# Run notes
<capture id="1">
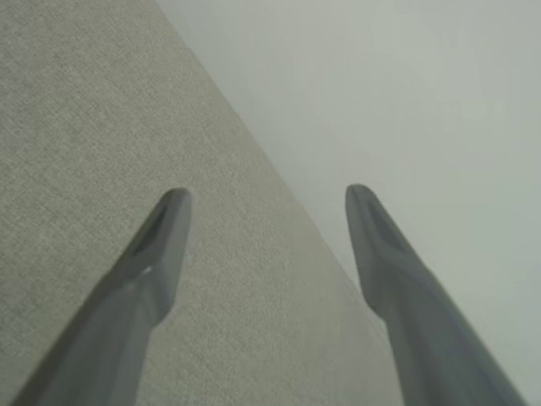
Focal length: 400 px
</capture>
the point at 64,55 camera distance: 9 inches
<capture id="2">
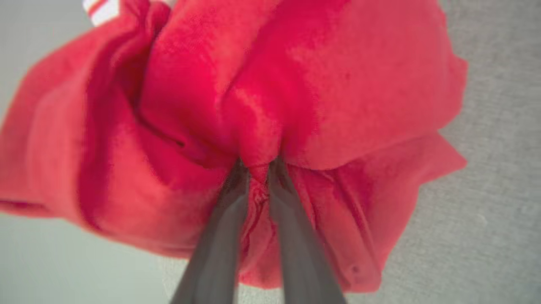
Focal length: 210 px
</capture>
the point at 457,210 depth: 4 inches
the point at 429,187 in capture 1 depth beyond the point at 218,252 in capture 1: 15 inches
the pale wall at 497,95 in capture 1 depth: 22 inches
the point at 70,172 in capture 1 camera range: 8 inches
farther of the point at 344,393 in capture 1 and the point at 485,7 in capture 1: The point at 485,7 in capture 1
